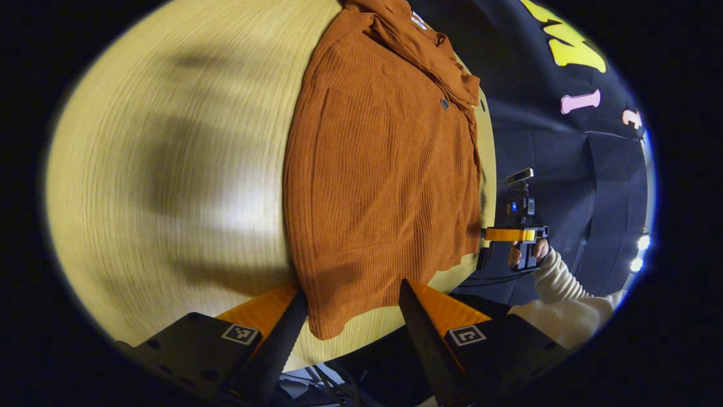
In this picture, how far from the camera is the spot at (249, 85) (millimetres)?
It's about 98 millimetres away.
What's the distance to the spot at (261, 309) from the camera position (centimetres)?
Estimated at 9.2 centimetres.
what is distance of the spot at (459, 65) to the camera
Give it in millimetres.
It's about 371 millimetres away.
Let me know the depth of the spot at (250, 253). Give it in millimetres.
About 113 millimetres.
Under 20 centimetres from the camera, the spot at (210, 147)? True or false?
True
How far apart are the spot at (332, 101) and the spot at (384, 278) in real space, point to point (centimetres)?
Approximately 18.9 centimetres.
